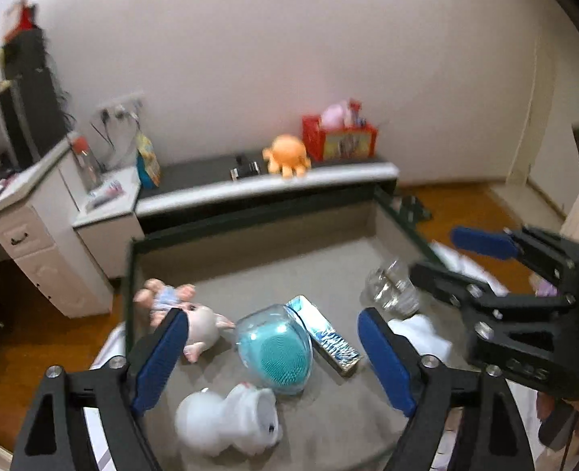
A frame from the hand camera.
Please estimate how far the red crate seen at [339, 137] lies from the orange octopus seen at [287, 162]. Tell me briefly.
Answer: It comes to 29.5 cm.
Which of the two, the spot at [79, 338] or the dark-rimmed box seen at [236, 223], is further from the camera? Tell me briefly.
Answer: Farther: the spot at [79, 338]
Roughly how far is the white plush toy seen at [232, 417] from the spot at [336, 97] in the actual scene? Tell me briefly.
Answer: Roughly 134.1 cm.
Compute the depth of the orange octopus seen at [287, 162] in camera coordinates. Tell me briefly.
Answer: Close to 97.8 cm.
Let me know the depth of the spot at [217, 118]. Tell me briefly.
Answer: Looks like 103.3 cm.
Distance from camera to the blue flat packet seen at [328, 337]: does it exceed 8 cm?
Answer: Yes
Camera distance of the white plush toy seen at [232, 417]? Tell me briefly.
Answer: Roughly 11.2 cm.
